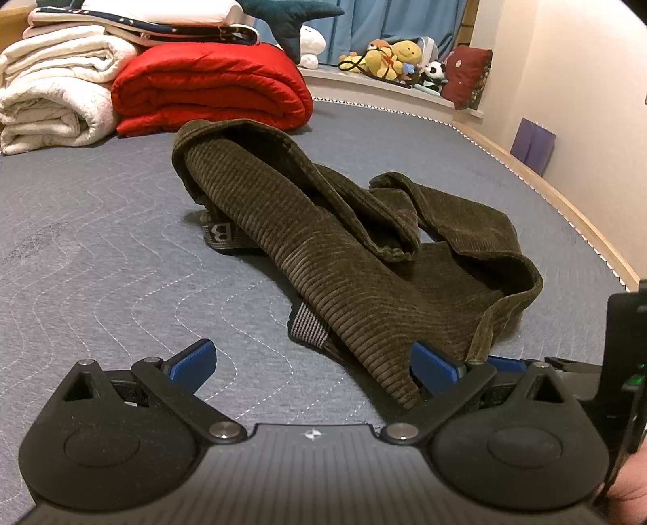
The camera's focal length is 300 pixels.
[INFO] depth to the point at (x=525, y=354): 31.9 centimeters
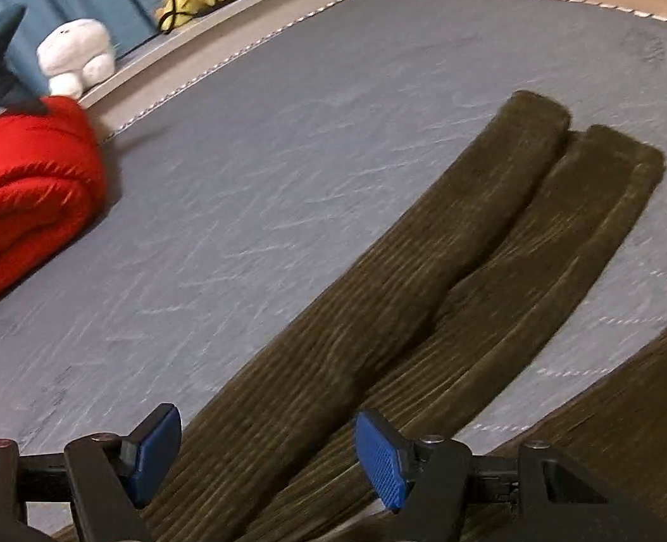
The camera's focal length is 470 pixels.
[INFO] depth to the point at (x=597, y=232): 28.5 centimeters
